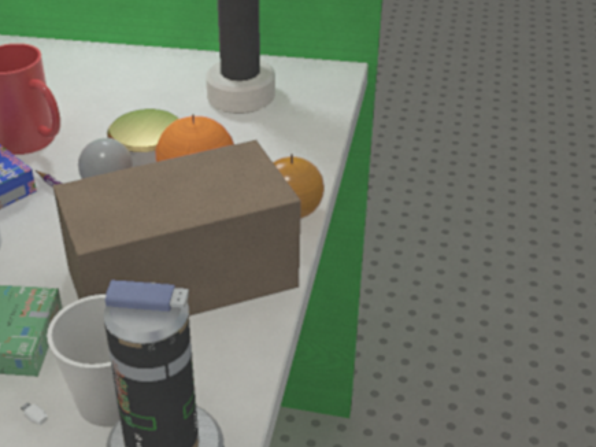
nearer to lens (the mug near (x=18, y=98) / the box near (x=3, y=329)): The box
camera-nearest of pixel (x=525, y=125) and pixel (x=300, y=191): Pixel (x=300, y=191)
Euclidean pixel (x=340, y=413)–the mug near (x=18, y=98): 33.3 inches
